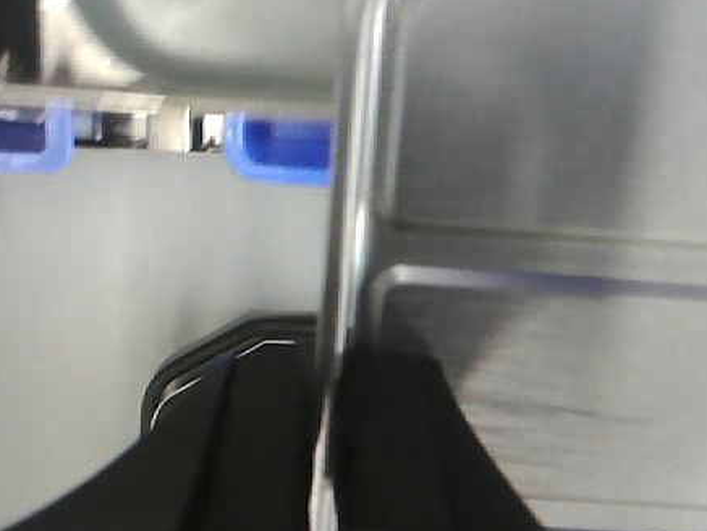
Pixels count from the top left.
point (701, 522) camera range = 146 millimeters.
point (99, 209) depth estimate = 958 millimeters.
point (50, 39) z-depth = 204 millimeters.
